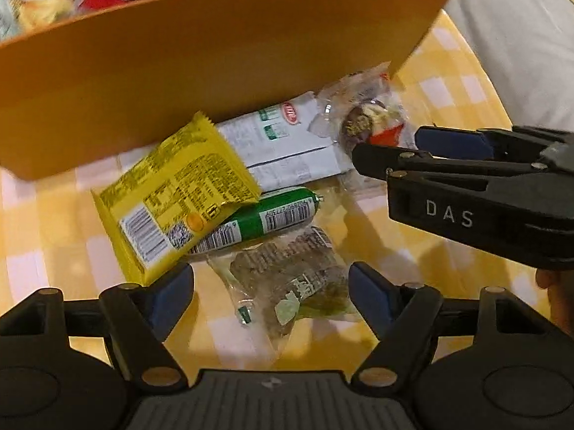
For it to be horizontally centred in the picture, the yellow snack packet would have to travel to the right.
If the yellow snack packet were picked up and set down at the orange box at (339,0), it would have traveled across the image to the right.
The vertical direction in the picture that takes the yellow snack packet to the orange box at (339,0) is up.
